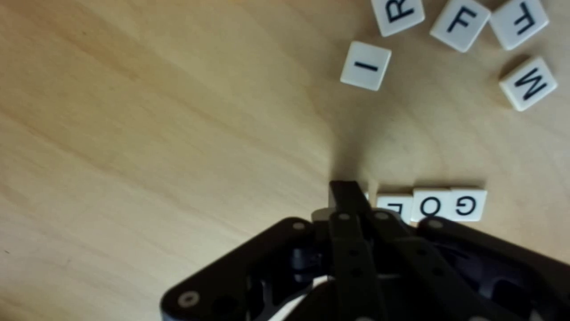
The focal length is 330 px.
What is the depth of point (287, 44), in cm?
15.0
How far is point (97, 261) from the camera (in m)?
0.196
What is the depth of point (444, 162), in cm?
16.8
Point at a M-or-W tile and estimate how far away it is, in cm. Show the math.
Location: (528, 83)
Edge pixels: (517, 67), (540, 100)
Span in pixels = sqrt((540 - 517)^2 + (100 - 67)^2) = 40 px
True span ≈ 1.9 cm
Distance from the camera = focal length * true span / span in pixels = 330 * 1.9 / 40 = 15.7 cm
